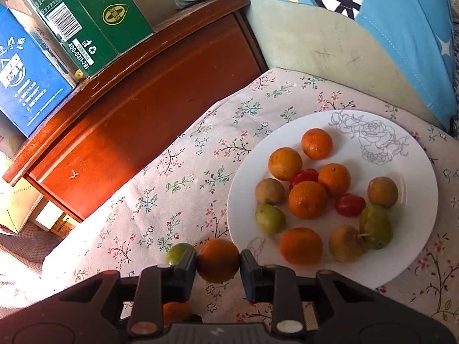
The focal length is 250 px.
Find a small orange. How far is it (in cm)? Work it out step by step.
Position in the image: (218, 263)
Endpoints: (218, 283), (219, 238)
Size in the image = √((219 - 218)² + (283 - 238)²) = 45 px
Actual size ≈ 2.5 cm
Depth = focal length × actual size / size in the image = 250 × 2.5 / 45 = 13.9 cm
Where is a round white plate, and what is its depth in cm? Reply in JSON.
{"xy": [419, 180], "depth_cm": 15.8}
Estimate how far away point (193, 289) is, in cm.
22.6
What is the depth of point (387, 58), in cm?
18.1
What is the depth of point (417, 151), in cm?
16.8
